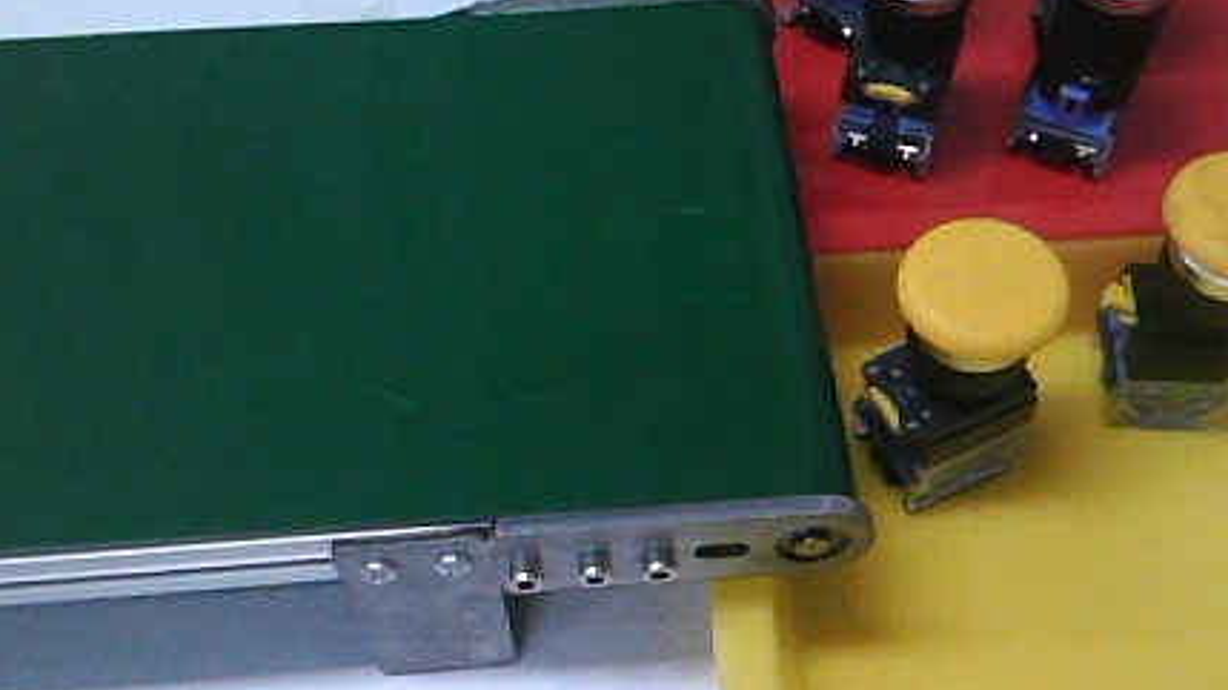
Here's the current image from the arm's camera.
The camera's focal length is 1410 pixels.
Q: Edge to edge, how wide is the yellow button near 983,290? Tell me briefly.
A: The physical width of the yellow button near 983,290 comes out to 3.7 cm.
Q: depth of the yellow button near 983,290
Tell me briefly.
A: The camera is separated from the yellow button near 983,290 by 31.0 cm.
